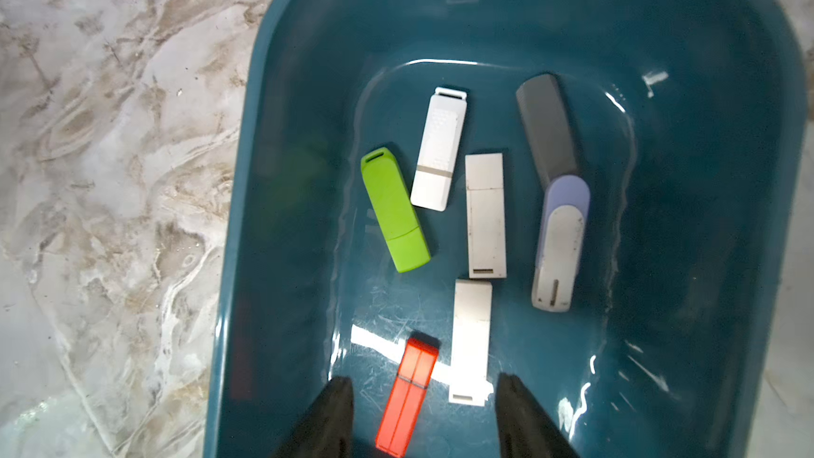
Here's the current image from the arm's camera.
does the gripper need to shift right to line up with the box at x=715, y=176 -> yes
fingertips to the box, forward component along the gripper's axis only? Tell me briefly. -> Close to 1.4 in.
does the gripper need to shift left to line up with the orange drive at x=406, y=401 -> yes
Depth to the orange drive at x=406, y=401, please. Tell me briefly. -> 6.3 in from the camera.
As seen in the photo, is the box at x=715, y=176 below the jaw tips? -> No.
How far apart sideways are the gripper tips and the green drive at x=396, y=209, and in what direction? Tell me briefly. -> 0.6 in left, approximately.
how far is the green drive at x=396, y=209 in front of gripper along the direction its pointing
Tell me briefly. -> The green drive at x=396, y=209 is 3.1 in ahead.
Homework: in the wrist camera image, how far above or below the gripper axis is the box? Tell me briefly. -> 2.0 in up in the wrist view.
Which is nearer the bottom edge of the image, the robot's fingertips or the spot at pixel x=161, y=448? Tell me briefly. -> The spot at pixel x=161, y=448 is closer to the bottom edge than the robot's fingertips.
